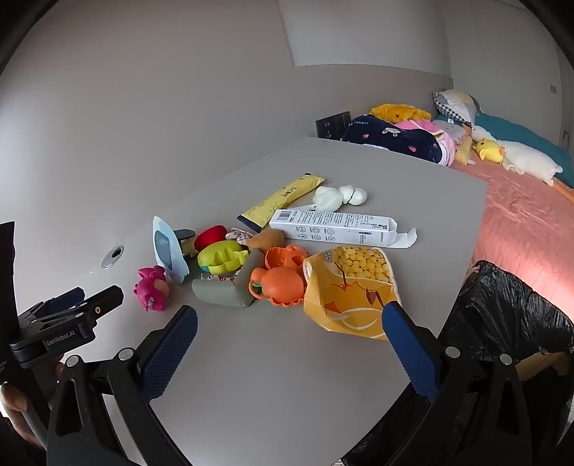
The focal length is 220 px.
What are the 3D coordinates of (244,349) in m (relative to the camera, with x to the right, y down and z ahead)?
(-0.037, 0.102, 0.174)

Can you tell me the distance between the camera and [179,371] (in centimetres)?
16.3

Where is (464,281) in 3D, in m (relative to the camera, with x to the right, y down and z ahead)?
(0.285, 0.074, 0.268)

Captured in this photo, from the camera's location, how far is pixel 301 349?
16.6 centimetres

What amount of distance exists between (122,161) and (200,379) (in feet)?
1.310

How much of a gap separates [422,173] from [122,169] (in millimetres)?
564

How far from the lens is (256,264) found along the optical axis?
215mm

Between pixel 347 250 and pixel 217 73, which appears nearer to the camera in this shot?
pixel 347 250

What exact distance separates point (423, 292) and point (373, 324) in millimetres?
72

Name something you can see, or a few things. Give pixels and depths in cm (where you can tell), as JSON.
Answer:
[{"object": "bed", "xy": [524, 223]}, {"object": "yellow wrapper", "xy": [284, 201], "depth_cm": 31.7}, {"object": "orange snack bag", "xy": [352, 292], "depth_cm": 17.1}, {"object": "black-lined bin", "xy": [506, 325]}, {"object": "long white box", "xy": [335, 225], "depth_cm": 24.1}]

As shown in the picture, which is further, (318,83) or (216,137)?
(318,83)

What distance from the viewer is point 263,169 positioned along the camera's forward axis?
18.45 inches

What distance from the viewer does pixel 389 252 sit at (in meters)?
0.227

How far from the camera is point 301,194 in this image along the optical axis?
33.8 cm

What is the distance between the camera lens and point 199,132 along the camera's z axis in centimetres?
41.5

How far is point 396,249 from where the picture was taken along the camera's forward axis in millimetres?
226

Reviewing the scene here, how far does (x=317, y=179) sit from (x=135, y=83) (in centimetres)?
39.7

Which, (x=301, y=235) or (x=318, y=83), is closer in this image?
(x=301, y=235)
